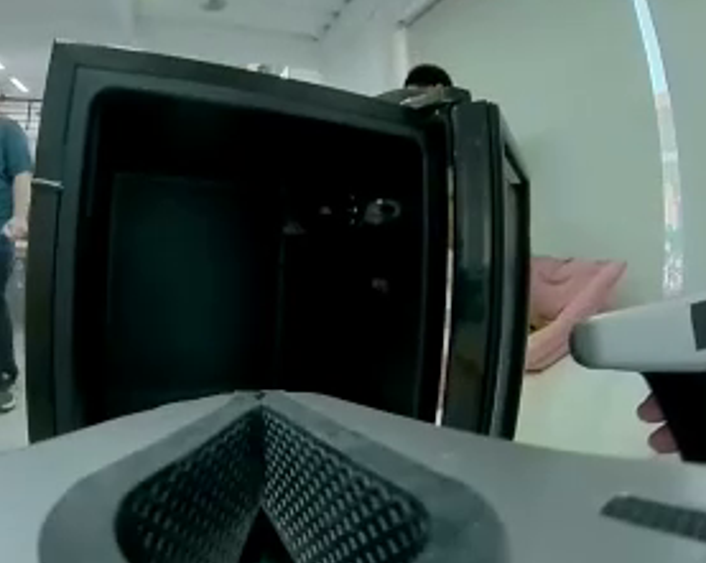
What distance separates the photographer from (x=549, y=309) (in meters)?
1.416

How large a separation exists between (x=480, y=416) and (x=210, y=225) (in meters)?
0.431

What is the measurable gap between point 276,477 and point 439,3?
3000 millimetres

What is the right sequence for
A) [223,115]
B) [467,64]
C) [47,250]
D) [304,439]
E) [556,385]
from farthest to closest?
[467,64]
[556,385]
[223,115]
[47,250]
[304,439]

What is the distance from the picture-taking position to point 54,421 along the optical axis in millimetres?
222

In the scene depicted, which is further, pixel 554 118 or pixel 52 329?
pixel 554 118

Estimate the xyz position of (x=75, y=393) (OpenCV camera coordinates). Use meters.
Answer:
(-0.193, 0.090, 0.233)

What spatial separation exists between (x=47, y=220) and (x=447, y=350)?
0.359 m

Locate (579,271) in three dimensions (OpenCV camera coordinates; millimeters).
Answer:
(826, -15, 1383)

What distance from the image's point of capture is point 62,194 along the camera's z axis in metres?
0.203

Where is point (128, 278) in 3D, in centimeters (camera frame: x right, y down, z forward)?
(-31.5, 0.5, 49.2)

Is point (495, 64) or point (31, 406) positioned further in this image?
point (495, 64)

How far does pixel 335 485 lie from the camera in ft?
0.287

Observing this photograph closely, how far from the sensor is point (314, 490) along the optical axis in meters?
0.093

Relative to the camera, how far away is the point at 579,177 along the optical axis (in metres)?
1.661

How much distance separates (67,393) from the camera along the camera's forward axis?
22.5 centimetres

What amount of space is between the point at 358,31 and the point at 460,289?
3.363 meters

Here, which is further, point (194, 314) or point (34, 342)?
point (194, 314)

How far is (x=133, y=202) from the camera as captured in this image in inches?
18.82

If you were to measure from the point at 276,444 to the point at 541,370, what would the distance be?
4.141 feet

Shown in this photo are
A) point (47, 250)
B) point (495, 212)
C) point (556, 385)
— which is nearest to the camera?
point (47, 250)

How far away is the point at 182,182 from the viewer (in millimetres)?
511

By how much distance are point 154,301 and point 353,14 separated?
3298 millimetres
